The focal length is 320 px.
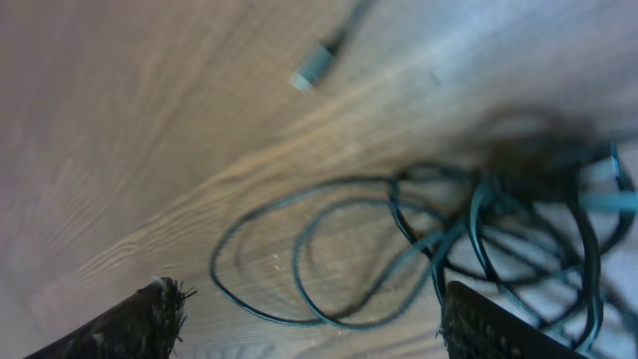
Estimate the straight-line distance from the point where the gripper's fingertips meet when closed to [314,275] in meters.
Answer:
0.169

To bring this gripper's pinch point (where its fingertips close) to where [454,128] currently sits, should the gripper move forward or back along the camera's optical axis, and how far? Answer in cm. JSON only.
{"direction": "forward", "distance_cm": 8.4}

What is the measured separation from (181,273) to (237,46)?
0.810 ft

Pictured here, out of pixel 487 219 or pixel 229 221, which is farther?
pixel 229 221

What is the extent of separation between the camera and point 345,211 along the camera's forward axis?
228 millimetres

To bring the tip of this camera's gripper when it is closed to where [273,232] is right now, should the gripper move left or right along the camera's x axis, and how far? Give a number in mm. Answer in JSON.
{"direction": "left", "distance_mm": 35}

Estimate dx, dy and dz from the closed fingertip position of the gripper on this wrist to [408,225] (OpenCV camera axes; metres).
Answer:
(0.059, -0.004, 0.113)

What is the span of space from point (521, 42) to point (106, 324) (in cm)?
19.2

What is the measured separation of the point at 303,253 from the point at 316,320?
0.062 meters

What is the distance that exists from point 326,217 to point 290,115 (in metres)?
0.078

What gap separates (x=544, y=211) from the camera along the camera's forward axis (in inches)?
6.61

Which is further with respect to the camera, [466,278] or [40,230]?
[40,230]

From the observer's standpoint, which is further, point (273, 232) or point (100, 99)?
point (100, 99)

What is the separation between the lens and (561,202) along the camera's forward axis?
0.160m

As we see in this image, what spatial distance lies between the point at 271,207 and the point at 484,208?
153 mm

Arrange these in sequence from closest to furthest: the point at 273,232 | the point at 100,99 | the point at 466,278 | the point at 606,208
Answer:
the point at 606,208 → the point at 466,278 → the point at 273,232 → the point at 100,99

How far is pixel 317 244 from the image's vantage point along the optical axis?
0.248m

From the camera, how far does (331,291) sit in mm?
254

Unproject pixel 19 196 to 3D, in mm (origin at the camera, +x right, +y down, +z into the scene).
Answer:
(-474, 30, 511)

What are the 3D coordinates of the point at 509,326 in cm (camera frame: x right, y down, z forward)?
(4.1, 3.1, 6.8)

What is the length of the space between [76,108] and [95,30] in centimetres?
10.2

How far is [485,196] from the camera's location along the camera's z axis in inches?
6.74

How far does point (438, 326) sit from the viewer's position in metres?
0.218

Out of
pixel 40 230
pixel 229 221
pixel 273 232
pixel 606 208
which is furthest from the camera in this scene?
pixel 40 230

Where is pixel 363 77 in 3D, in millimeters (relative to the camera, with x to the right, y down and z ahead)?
(29, -61, 195)

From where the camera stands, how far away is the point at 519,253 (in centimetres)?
18.0

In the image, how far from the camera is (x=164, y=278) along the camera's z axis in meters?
0.369
